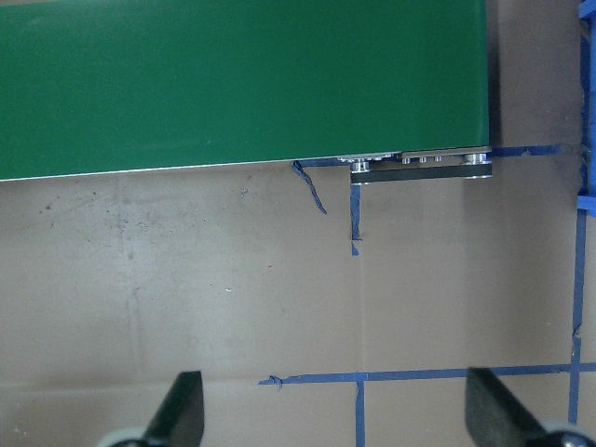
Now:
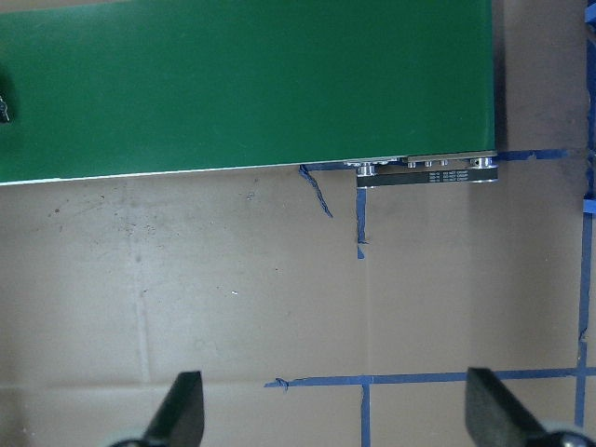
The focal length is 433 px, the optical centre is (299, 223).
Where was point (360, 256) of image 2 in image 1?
[355, 253]
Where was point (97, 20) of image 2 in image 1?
[87, 14]
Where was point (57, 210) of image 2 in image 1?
[48, 207]
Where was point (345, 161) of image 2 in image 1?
[339, 157]
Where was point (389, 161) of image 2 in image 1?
[383, 157]
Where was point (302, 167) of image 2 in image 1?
[295, 163]
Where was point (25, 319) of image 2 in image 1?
[16, 318]
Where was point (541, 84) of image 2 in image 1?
[535, 80]
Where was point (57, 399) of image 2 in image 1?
[49, 398]
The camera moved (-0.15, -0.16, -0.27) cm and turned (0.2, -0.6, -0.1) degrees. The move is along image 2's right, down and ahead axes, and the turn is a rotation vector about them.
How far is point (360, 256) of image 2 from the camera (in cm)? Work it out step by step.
Match in image 1: (355, 253)
Lens distortion: small
Without the rotation = (355, 253) rotated by (-0.2, 0.6, 0.1) degrees = (360, 255)
Disparity in y = 255 - 256 = -1 px, too small to triangulate
Depth ≈ 46.7 cm
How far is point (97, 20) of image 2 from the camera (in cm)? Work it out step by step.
Match in image 1: (87, 14)
Lens distortion: small
Without the rotation = (87, 14) rotated by (-0.2, 0.6, 0.1) degrees = (93, 17)
Disparity in x = 93 - 97 = -4 px, too small to triangulate
Depth ≈ 37.8 cm
